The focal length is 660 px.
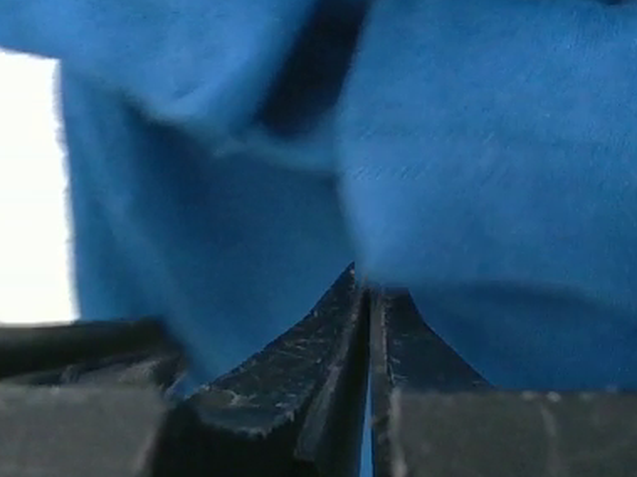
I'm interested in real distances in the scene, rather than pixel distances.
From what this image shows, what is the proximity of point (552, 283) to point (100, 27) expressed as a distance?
10.2 cm

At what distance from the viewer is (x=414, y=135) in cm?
10.8

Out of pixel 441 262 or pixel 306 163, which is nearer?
pixel 441 262

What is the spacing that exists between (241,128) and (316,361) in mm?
58

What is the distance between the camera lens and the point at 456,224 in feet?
0.358

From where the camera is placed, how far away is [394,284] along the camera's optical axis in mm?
119

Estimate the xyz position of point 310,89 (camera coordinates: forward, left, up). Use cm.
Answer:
(13.2, 0.2, 3.0)

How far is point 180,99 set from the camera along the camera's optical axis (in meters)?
0.131

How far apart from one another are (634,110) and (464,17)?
0.107ft

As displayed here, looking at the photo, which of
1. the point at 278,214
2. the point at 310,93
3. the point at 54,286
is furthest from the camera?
the point at 54,286

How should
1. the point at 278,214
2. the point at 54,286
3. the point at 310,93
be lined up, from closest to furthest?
the point at 310,93 → the point at 278,214 → the point at 54,286

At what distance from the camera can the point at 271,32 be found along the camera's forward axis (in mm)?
119

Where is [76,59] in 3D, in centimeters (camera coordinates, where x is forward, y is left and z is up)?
(14.5, 5.1, 3.8)

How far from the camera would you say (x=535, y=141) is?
0.335 ft

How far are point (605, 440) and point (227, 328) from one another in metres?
0.163

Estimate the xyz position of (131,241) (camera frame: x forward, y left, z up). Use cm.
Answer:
(19.3, 5.2, 0.0)

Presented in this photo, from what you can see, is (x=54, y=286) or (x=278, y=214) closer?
(x=278, y=214)

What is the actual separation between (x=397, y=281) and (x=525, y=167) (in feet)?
0.099

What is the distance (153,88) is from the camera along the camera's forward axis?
0.443ft

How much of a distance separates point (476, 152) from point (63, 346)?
13.8cm

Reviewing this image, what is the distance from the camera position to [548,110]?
0.101m

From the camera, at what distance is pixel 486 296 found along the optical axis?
129 millimetres

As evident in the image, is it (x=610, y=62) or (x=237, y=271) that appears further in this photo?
(x=237, y=271)
